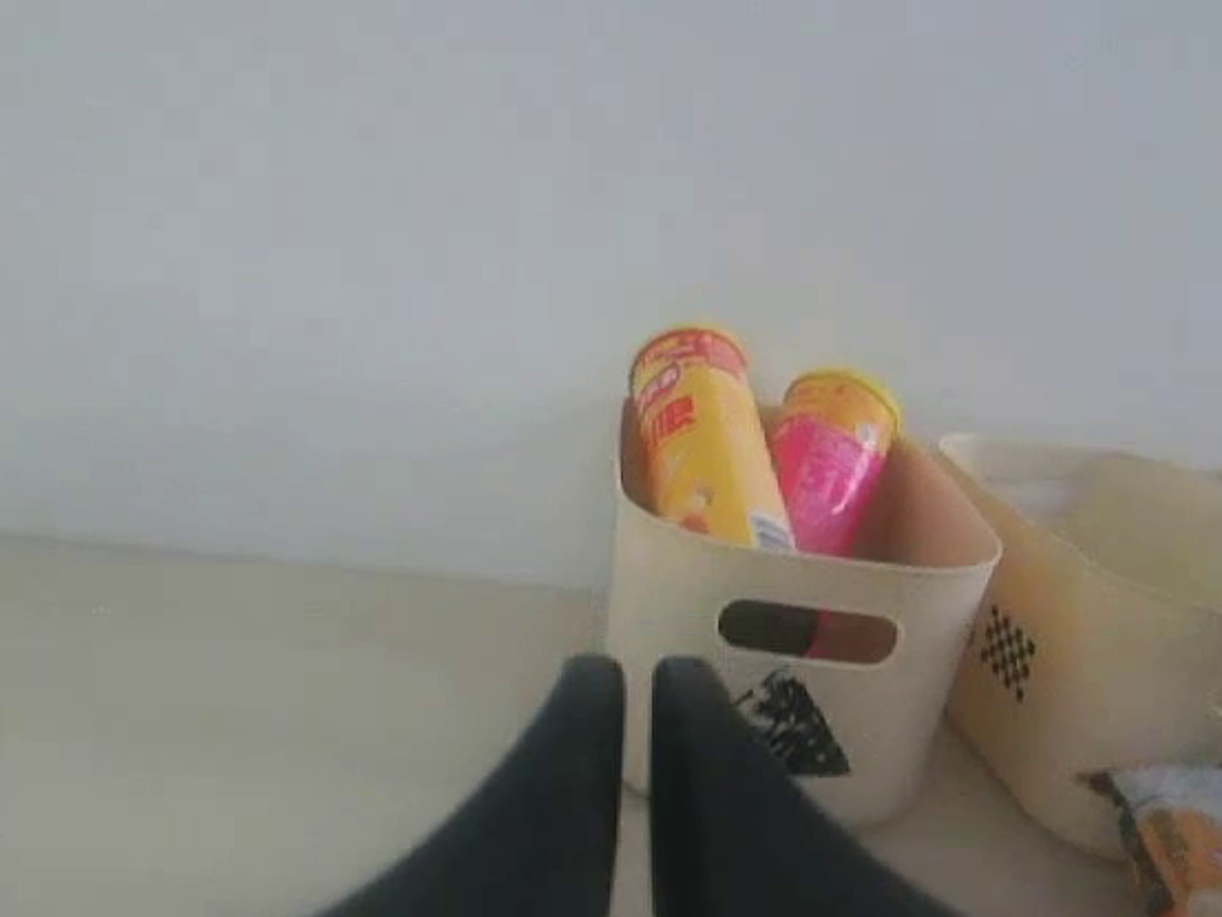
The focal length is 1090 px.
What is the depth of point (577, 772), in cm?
8.8
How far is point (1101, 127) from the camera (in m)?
0.605
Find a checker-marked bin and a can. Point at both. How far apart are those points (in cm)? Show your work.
Checker-marked bin: at (851, 728), depth ≈ 48.1 cm
Can: at (694, 407), depth ≈ 56.4 cm
Difference in the image plane ≈ 16.1 cm
Depth difference = 56.4 - 48.1 = 8.3 cm
Distance = sqrt(difference in the image plane^2 + depth difference^2) = sqrt(16.1^2 + 8.3^2) = 18.1 cm
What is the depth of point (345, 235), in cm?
60.8
